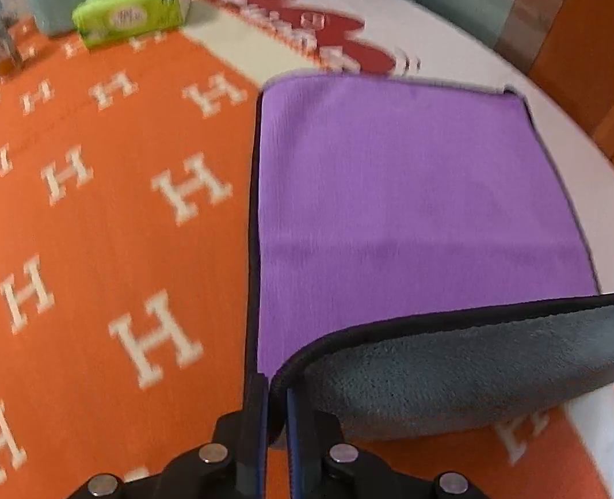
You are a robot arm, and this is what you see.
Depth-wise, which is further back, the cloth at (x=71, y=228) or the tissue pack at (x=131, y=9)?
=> the tissue pack
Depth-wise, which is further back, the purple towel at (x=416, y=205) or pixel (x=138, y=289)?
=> the purple towel at (x=416, y=205)
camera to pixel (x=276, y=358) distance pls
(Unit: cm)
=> 18.8 cm
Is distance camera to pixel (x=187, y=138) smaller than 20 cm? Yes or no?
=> no
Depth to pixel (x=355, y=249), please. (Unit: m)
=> 0.222 m
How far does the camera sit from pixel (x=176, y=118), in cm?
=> 27.6 cm
